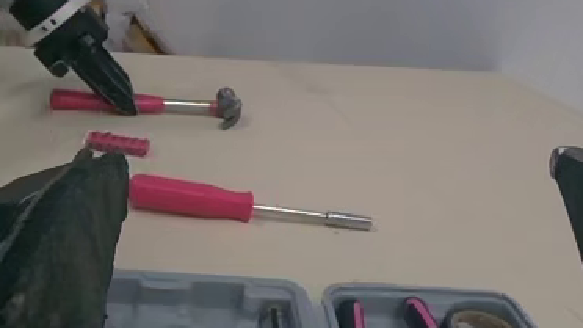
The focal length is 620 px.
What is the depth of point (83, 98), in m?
0.548
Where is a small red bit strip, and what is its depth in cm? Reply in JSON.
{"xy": [101, 140], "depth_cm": 48.7}
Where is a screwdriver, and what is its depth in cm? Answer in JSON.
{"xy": [152, 192], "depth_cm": 41.8}
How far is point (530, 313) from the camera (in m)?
0.384
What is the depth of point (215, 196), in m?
0.425
